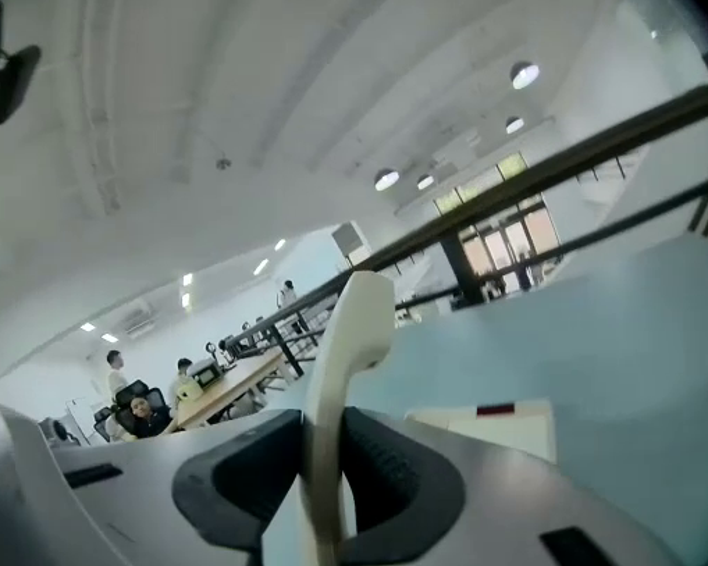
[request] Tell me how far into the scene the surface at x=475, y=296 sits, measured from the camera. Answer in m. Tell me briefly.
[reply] Approximately 0.68 m.
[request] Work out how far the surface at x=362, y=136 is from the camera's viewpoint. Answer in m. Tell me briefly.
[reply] It's roughly 4.47 m from the lens.
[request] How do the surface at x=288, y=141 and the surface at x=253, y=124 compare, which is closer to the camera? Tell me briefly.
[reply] The surface at x=253, y=124, I think.
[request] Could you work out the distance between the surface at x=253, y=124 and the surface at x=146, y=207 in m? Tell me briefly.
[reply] roughly 2.11 m
